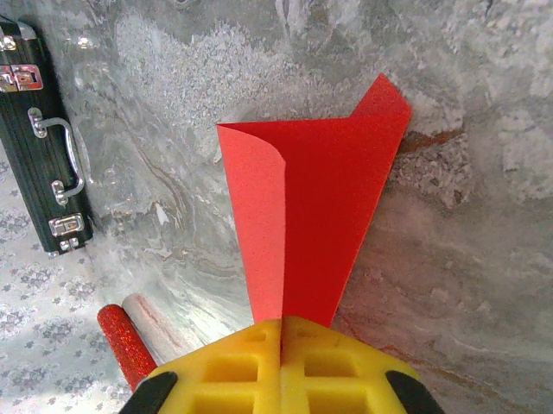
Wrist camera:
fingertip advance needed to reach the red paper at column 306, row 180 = 19 mm
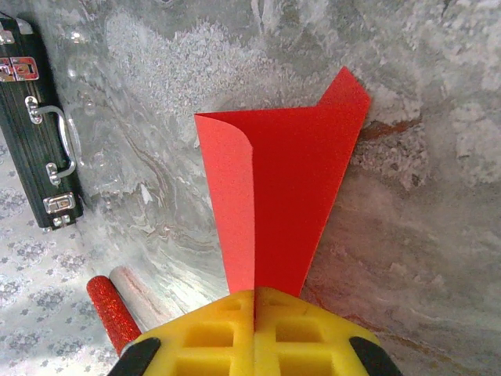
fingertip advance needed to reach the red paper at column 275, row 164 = 20 mm
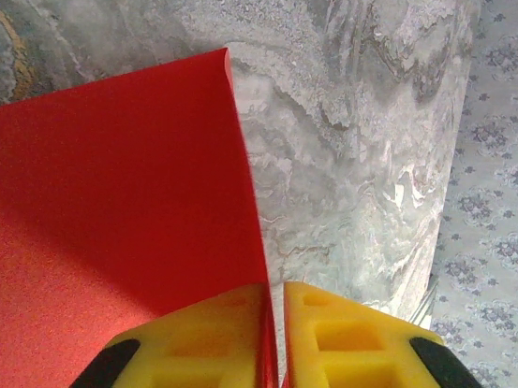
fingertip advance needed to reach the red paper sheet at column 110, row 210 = 18 mm
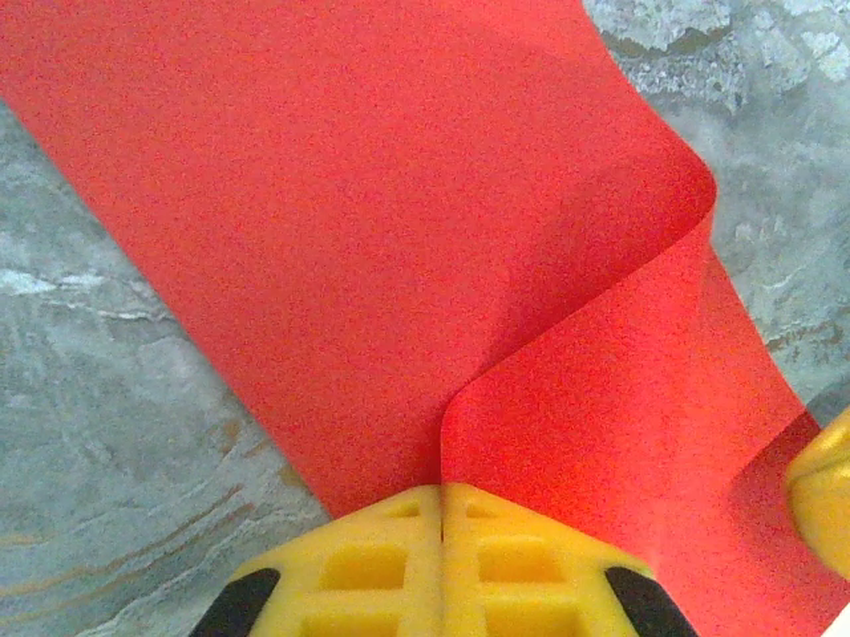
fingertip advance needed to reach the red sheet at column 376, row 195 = 23 mm
